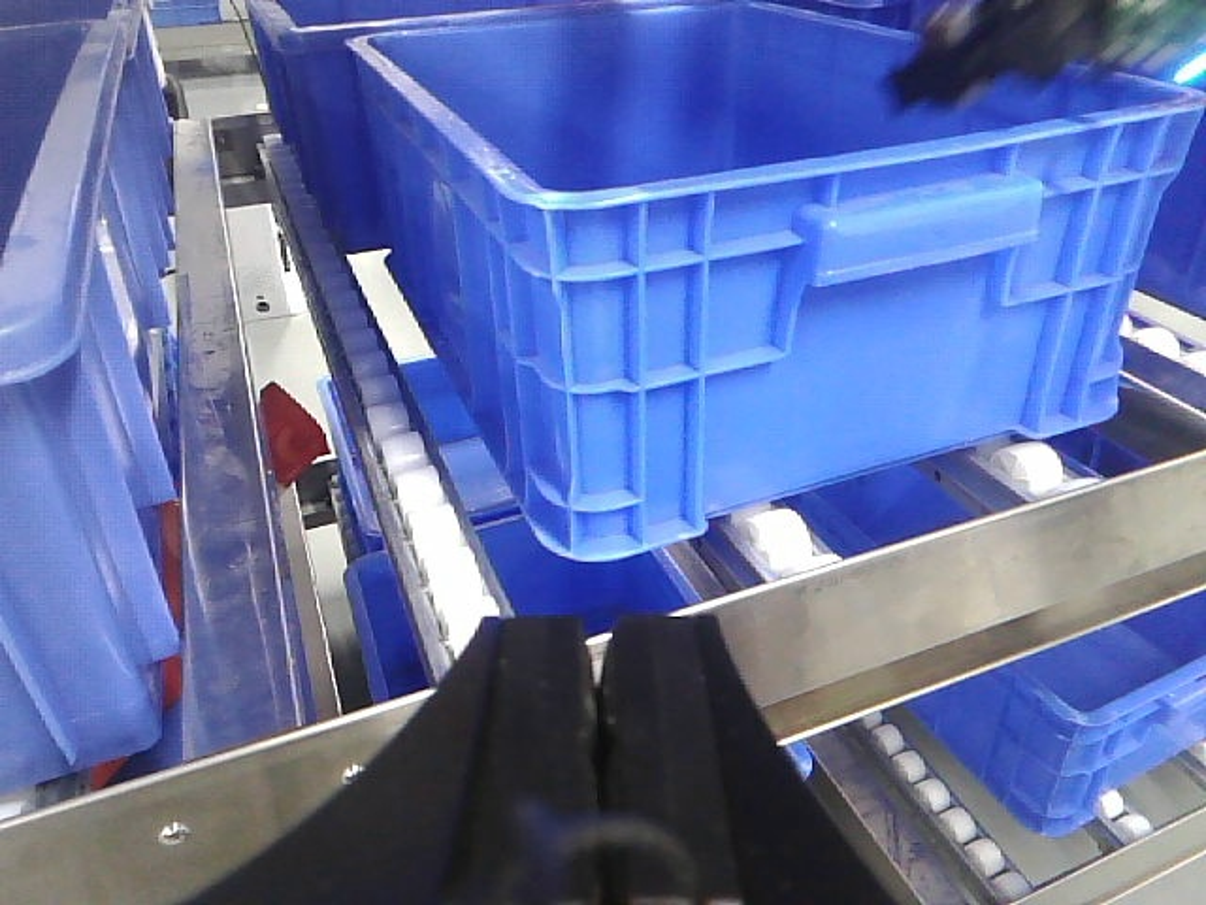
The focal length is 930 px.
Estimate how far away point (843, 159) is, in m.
0.344
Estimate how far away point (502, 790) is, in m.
0.080
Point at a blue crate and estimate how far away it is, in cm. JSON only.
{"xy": [709, 281], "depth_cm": 35.0}
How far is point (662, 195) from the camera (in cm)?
31.6
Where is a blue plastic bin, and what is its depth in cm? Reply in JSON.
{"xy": [304, 36], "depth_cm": 62.8}
